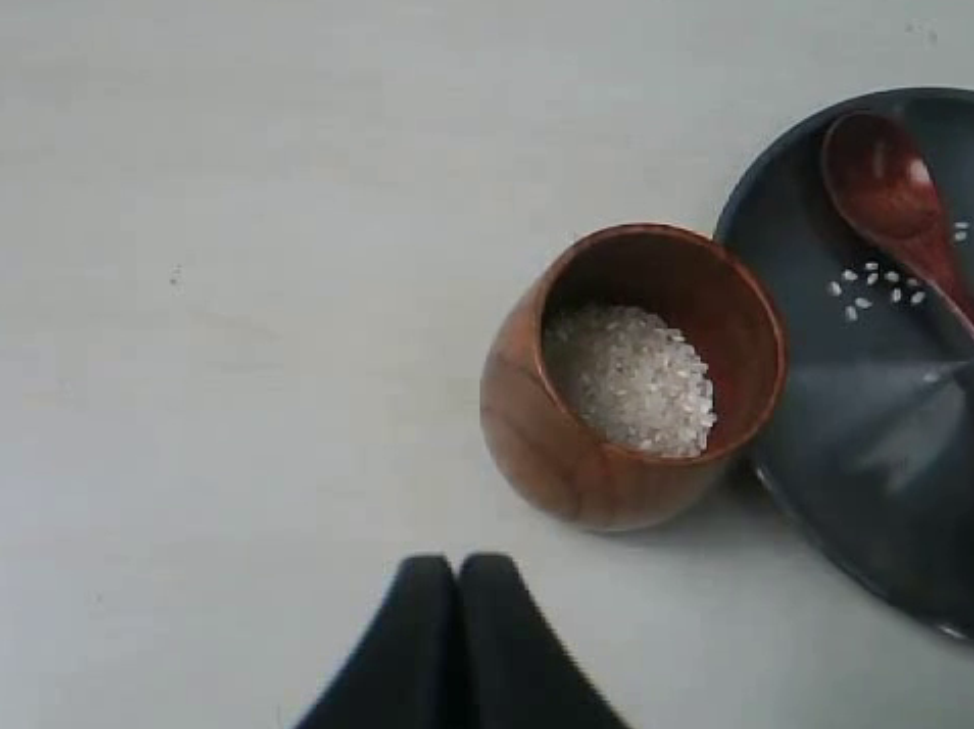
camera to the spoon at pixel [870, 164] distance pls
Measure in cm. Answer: It's roughly 36.6 centimetres from the lens.
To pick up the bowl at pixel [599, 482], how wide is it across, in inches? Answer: About 3.4 inches across.
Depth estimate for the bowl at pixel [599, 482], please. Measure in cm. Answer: 25.2 centimetres or so.
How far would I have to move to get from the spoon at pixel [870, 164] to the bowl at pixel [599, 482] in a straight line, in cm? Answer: 19.1 centimetres
